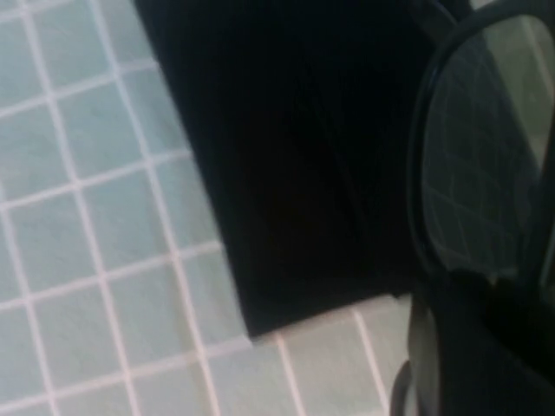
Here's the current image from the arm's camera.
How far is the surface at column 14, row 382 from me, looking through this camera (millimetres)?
Estimated at 266 millimetres.
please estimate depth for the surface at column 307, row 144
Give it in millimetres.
About 238 millimetres.
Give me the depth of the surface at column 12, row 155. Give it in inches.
Depth: 10.9 inches.
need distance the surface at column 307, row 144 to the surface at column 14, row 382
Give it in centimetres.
About 18.8 centimetres apart.
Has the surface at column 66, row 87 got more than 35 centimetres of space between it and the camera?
no
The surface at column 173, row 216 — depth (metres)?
0.267 metres.
